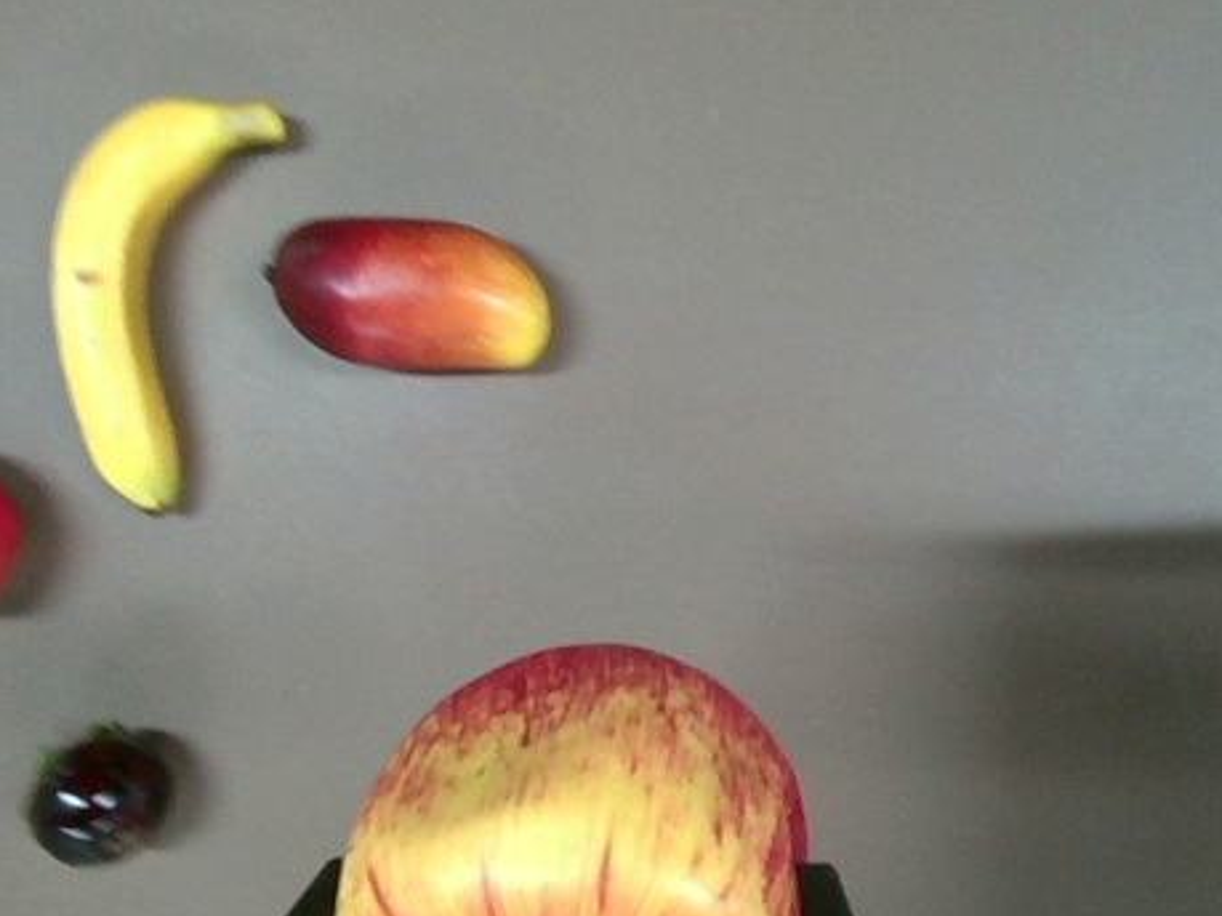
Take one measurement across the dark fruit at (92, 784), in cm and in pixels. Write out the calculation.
Physical size ≈ 5.5 cm
Opposite edges: (73, 745), (127, 852)
Size in the image = √((127 − 73)² + (852 − 745)²) = 120 px
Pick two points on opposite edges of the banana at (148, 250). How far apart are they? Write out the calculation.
Physical size ≈ 16.3 cm
Opposite edges: (88, 452), (193, 100)
Size in the image = √((193 − 88)² + (452 − 100)²) = 367 px
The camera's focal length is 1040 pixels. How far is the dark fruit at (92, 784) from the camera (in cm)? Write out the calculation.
Distance from the camera = focal length × physical size ÷ size in the image = 1040 × 5.5 ÷ 120 = 47.7 cm
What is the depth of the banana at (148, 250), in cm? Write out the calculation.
Distance from the camera = focal length × physical size ÷ size in the image = 1040 × 16.3 ÷ 367 = 46.2 cm
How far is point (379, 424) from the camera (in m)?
0.489
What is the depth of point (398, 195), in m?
0.478
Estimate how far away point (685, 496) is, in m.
0.488
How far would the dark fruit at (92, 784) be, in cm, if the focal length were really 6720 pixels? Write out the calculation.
Distance from the camera = focal length × physical size ÷ size in the image = 6720 × 5.5 ÷ 120 = 308.0 cm
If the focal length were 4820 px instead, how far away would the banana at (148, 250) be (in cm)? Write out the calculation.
Distance from the camera = focal length × physical size ÷ size in the image = 4820 × 16.3 ÷ 367 = 214.1 cm
